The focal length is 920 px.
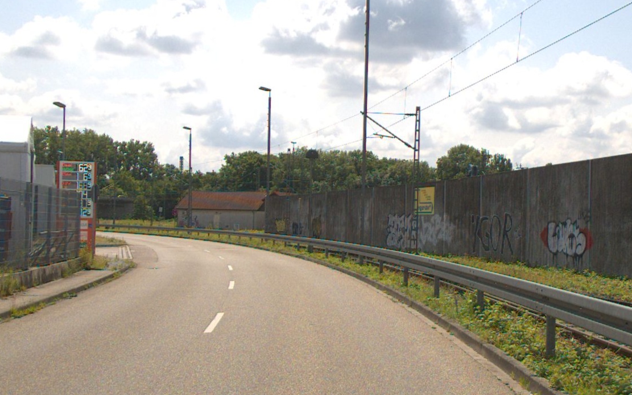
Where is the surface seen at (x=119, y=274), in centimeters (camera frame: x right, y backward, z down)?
(-553, -2630, 209)

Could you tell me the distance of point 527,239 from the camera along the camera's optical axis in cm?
3845

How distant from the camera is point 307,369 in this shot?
9.27 m

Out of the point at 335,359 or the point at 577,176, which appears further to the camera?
the point at 577,176

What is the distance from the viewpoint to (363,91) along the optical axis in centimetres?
3340

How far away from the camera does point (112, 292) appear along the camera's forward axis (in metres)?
20.0

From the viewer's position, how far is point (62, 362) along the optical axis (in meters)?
10.0

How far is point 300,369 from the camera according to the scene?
30.4 ft

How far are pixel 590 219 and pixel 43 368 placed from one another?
26.2m

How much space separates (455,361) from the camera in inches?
388

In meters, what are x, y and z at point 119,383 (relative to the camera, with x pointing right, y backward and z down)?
(-1.83, -8.64, 1.65)

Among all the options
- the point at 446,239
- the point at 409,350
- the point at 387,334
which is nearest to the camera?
the point at 409,350

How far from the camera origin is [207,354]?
10.5m

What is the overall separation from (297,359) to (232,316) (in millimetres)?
4754

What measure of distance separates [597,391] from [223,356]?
459cm

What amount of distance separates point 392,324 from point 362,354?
3138 millimetres

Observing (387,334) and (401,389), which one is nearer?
(401,389)

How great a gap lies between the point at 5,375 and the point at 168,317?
17.9 ft

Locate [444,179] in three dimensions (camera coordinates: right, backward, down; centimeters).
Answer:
(711, -5058, -99)

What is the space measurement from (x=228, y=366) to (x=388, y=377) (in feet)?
5.96

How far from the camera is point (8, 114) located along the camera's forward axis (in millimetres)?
25489

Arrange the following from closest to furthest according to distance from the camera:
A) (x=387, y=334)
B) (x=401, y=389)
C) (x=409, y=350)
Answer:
(x=401, y=389)
(x=409, y=350)
(x=387, y=334)

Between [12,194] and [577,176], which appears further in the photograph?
[577,176]
